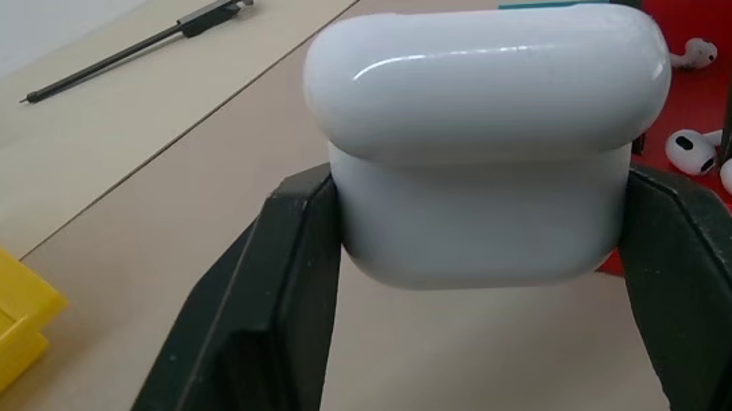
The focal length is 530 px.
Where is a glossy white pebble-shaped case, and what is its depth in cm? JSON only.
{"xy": [481, 130], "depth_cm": 7.1}
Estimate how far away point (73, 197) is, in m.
0.306
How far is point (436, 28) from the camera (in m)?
0.073
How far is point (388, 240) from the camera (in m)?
0.088
